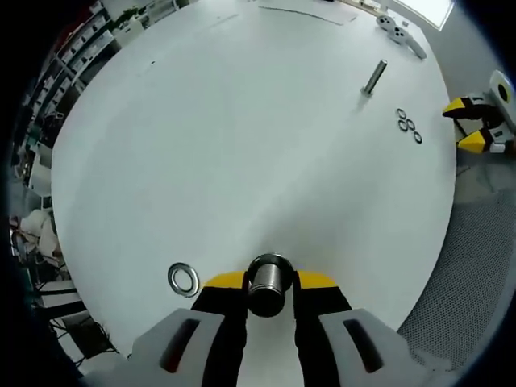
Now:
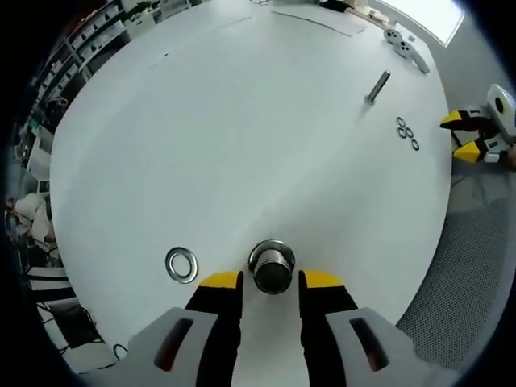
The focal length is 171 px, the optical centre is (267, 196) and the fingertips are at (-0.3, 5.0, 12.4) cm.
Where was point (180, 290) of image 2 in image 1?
[184, 301]
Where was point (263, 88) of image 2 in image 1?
[253, 87]
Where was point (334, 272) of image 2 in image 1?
[329, 273]
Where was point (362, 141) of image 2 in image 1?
[360, 137]
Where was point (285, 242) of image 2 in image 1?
[282, 249]
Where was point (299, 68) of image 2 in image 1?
[290, 63]
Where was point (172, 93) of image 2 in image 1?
[163, 100]
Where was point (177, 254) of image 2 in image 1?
[178, 270]
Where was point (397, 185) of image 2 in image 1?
[400, 181]
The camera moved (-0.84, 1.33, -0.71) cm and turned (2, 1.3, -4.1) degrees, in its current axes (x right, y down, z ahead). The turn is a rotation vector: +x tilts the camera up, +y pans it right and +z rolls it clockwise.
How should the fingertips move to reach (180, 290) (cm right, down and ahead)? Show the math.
In image 1: (184, 301)
Lens distortion: too large to triangulate
Depth by eye ~ 13.4 cm
Right of the camera ~ -8.7 cm
Down from the camera ~ 9.4 cm
Offset = (right, down, depth) - fingertips = (-8.7, 9.4, 13.4) - (-0.3, 5.0, 12.4) = (-8.4, 4.4, 1.0) cm
If I closed now, would that point be between the fingertips? no
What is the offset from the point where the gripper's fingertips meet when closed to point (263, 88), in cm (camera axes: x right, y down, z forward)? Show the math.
In image 1: (253, 87)
Lens distortion: too large to triangulate
Depth by eye ~ 18.7 cm
Right of the camera ~ -0.6 cm
Down from the camera ~ -13.8 cm
Offset = (right, down, depth) - fingertips = (-0.6, -13.8, 18.7) - (-0.3, 5.0, 12.4) = (-0.3, -18.8, 6.3) cm
If I closed now, would that point be between the fingertips? no
